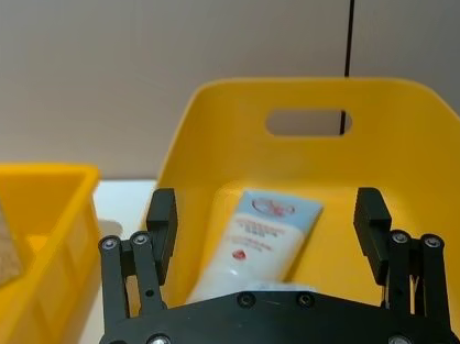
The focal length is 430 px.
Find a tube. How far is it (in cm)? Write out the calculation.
Location: (255, 242)
Edge pixels: (222, 235), (290, 270)
Span in the image = √((290 - 222)² + (270 - 235)²) = 76 px
Actual span ≈ 5.7 cm
Depth = focal length × actual span / span in the image = 430 × 5.7 / 76 = 32.2 cm
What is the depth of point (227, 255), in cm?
29.7
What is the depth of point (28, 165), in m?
0.361
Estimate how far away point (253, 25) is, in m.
0.385
